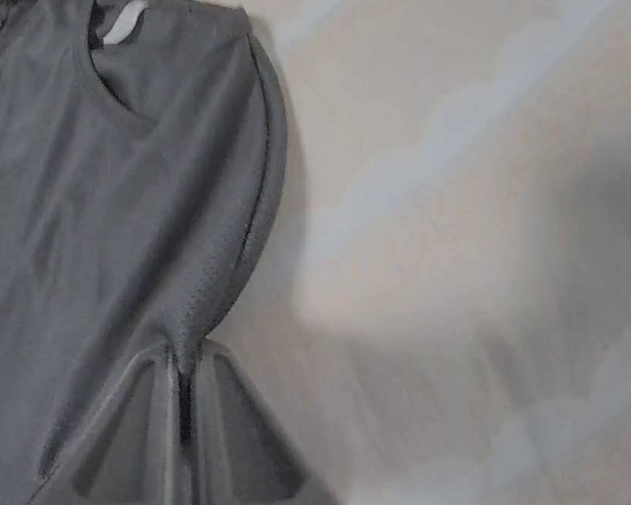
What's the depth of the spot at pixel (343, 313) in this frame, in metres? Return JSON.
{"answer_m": 0.117}

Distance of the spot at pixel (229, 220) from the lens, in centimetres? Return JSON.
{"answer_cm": 12.1}

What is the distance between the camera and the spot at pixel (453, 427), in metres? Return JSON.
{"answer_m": 0.102}

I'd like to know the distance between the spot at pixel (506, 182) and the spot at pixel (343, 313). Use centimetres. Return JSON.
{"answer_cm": 5.5}

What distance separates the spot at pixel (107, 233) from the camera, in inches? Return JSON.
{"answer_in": 5.6}

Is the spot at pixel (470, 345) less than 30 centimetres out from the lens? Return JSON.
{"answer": true}

